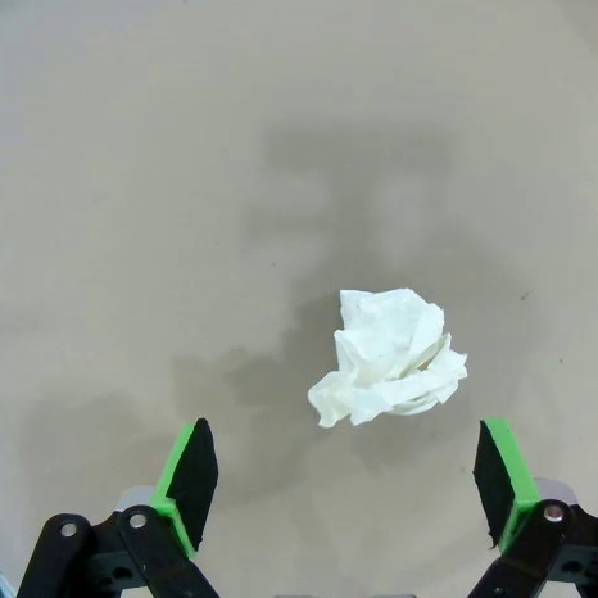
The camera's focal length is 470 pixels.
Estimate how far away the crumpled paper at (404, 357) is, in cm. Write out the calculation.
Physical size ≈ 4.8 cm
Opposite edges: (337, 359), (466, 356)
Size in the image = sqrt((466 - 337)^2 + (359 - 356)^2) = 129 px
Depth = focal length * physical size / size in the image = 470 * 4.8 / 129 = 17.5 cm
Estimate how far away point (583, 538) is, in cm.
8.3
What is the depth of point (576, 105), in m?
0.186
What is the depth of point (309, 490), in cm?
20.9
